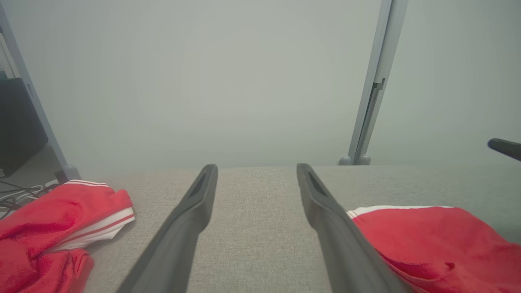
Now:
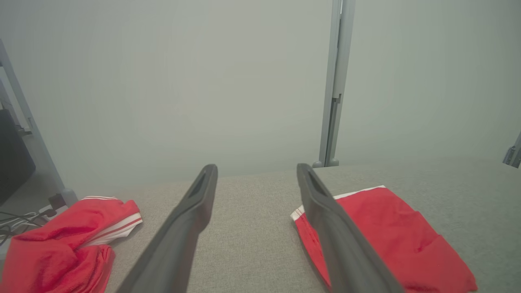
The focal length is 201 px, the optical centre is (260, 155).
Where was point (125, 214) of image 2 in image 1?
[113, 209]
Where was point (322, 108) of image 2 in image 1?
[360, 95]
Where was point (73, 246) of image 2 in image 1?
[35, 252]
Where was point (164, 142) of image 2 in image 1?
[175, 122]
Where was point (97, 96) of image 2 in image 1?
[102, 63]
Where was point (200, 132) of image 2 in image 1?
[215, 113]
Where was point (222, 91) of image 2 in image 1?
[243, 66]
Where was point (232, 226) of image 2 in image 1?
[251, 239]
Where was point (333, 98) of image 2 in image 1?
[375, 83]
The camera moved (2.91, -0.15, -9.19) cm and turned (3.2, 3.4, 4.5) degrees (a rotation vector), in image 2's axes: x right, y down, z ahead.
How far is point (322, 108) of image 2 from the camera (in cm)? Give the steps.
In image 1: (360, 95)
Lens distortion: small
With the camera's turn undone = (360, 95) rotated by (-3.2, -3.4, -4.5) degrees = (340, 102)
Parallax in x = 340 - 322 = 18 px
Pixels from centre = 340 - 260 = 80 px
Depth = (focal length * move right - pixels from centre * move ahead) / parallax = (201 * 2.91 - 80 * (-9.19)) / 18 = (584.91 - (-735.2)) / 18 = 1320.11 / 18 = 73.3 cm
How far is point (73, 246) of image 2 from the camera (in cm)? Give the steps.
In image 1: (35, 252)
Lens distortion: too large to triangulate
Depth by eye ~ 24.6 cm
